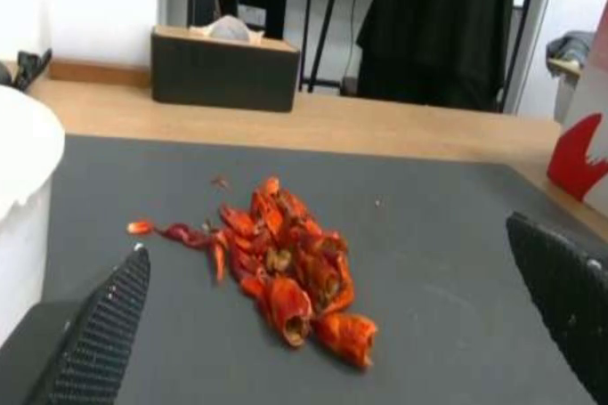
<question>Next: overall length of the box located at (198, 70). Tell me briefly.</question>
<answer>around 226 mm</answer>
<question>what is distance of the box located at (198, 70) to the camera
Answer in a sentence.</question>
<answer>That's 660 mm.</answer>
